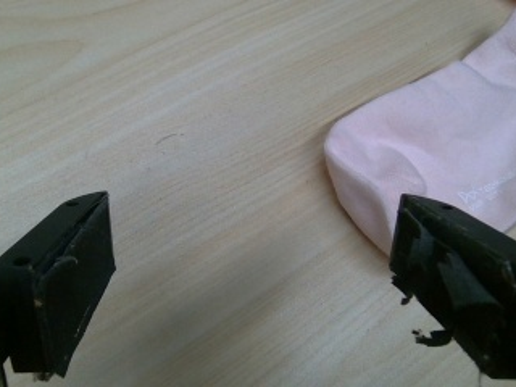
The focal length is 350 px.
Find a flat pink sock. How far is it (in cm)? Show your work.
Pixel: (460, 152)
Edge pixels: (424, 78), (515, 223)
Apparent size = sqrt((515 - 424)^2 + (223 - 78)^2) = 171 px
True size: about 7.9 cm
Distance from the camera = focal length * true size / apparent size = 350 * 7.9 / 171 = 16.2 cm
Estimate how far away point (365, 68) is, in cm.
17.7
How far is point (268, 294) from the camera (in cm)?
13.1
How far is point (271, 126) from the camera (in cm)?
15.7
